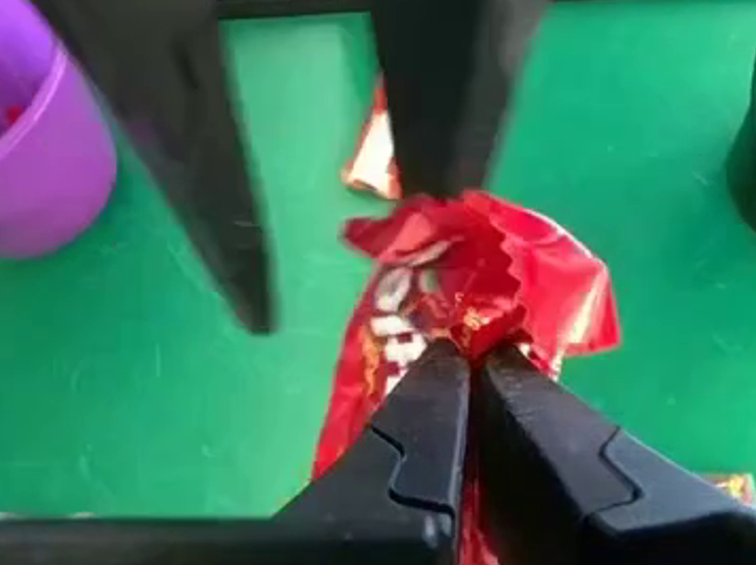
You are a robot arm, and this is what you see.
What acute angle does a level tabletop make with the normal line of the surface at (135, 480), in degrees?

90 deg

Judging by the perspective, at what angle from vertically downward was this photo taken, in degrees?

22 deg

